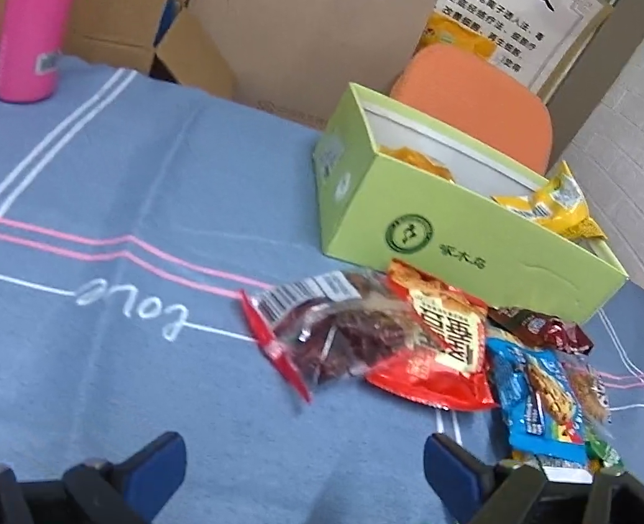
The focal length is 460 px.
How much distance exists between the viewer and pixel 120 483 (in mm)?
87

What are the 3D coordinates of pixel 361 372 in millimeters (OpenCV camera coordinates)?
(22, 61, 255)

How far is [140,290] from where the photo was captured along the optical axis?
0.246 meters

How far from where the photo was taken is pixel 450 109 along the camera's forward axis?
0.785m

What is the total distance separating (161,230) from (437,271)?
0.693 ft

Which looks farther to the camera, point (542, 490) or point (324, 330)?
point (324, 330)

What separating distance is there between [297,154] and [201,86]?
0.732ft

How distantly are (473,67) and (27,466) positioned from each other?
0.860 m

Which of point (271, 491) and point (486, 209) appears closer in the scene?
point (271, 491)

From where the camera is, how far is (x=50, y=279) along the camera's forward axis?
0.743 ft

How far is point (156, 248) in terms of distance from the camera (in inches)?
10.89

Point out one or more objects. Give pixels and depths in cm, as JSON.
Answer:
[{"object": "open green box", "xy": [452, 224], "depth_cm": 33.5}, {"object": "red packet", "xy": [436, 355], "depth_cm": 27.3}, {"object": "blue cookie packet", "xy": [539, 399], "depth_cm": 26.6}, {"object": "pink bottle", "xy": [38, 7], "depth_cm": 29.5}, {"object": "orange chair", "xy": [482, 99], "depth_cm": 79.1}]

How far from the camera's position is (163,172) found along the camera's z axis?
0.338 m

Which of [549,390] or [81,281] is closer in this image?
[81,281]

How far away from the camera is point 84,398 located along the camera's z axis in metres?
0.185

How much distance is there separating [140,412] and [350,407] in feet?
0.377

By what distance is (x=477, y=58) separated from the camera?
777mm

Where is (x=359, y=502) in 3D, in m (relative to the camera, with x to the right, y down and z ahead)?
(0.019, 0.116, 0.204)
